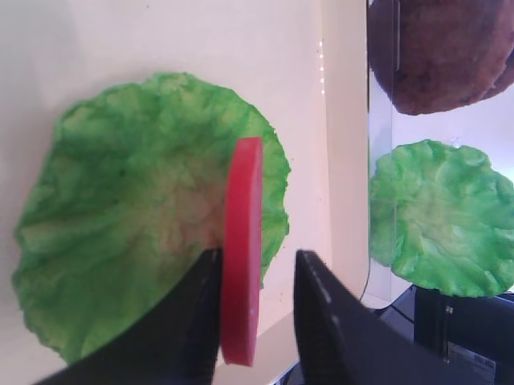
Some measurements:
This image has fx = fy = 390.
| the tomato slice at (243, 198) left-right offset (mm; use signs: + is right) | -5 |
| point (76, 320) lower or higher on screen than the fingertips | lower |
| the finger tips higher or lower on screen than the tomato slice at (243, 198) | lower |
